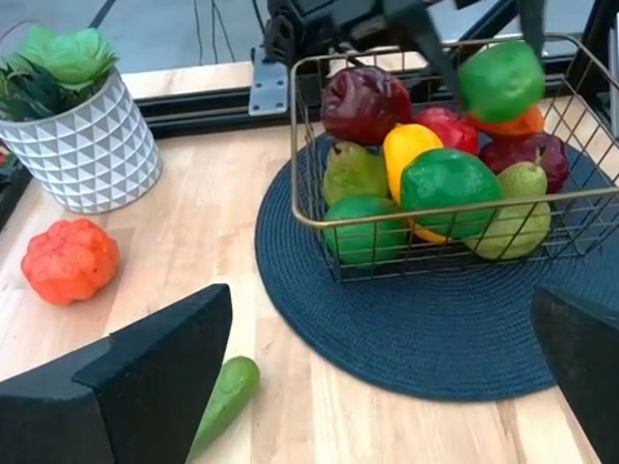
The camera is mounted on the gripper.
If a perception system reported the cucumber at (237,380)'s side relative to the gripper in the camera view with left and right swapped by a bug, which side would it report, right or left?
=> right
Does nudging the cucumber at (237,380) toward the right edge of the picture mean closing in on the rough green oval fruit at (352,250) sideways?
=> yes
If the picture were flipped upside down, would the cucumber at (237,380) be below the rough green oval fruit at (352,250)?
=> no
